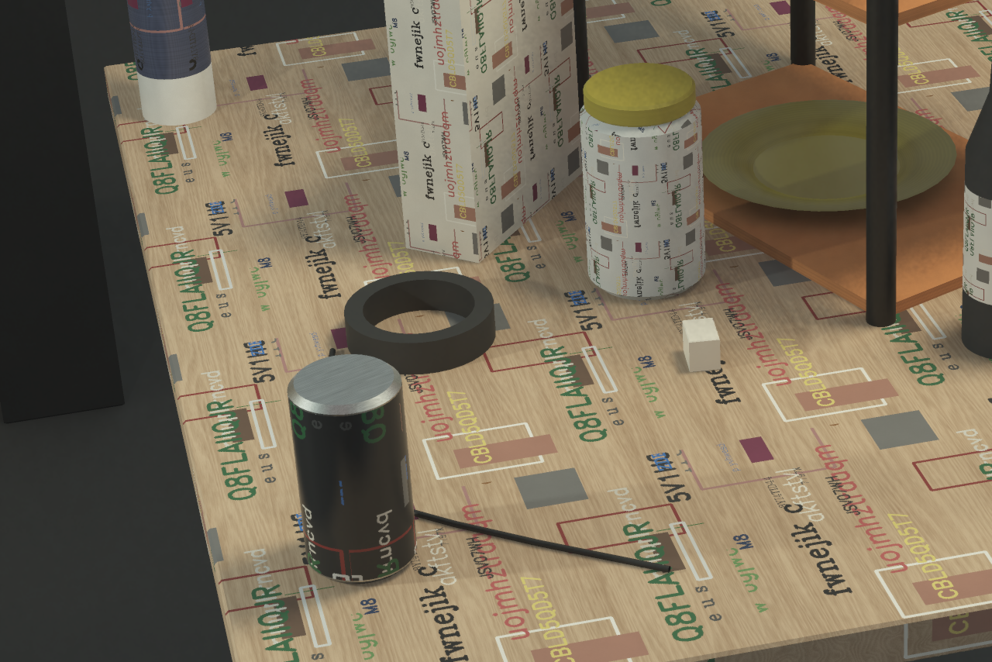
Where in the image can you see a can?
(353, 468)

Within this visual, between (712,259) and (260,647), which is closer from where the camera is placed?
(260,647)

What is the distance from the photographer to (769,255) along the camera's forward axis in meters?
1.943

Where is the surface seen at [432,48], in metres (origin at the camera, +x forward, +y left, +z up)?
(1.892, 0.044, 0.194)

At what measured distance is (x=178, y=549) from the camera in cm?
328.9

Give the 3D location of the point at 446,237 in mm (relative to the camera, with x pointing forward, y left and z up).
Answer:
(1964, 36, 66)

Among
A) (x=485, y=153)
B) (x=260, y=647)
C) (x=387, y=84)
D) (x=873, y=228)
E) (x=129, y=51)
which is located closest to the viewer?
(x=260, y=647)

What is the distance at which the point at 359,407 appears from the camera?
61.34 inches

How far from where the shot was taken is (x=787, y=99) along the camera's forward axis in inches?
84.62

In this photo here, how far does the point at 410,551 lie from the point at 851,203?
19.78 inches

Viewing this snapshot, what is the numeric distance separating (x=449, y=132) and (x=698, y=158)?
0.179 meters

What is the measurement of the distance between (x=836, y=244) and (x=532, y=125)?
23.7 cm

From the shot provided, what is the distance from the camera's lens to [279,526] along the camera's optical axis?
1.676 meters

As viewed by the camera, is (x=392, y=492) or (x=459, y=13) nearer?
(x=392, y=492)

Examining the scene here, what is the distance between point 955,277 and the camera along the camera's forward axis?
1880 mm

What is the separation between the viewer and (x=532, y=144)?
1.997m

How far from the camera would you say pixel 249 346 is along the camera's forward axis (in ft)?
6.152

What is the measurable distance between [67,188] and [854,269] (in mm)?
1727

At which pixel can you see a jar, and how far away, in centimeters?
[642, 181], 184.6 centimeters
